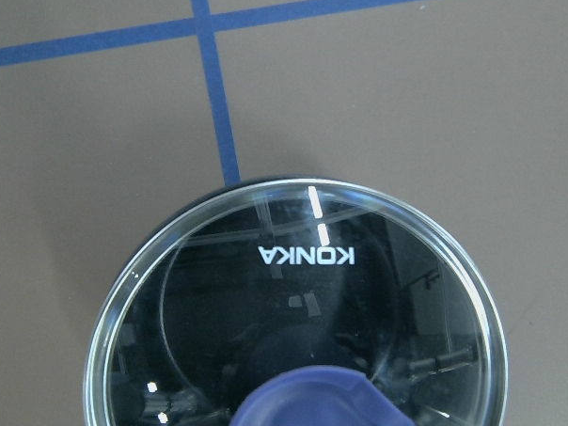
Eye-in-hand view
0.4 metres — is the surface at (344, 11) closer than that to the camera?

yes

0.35 metres — is the surface at (439, 149) closer than that to the camera?

yes

0.14 metres — is the surface at (567, 201) closer than that to the camera?

no

0.38 metres — is the surface at (385, 213) closer than that to the camera?

yes

0.6 metres — is the surface at (307, 134) closer than that to the camera?

yes

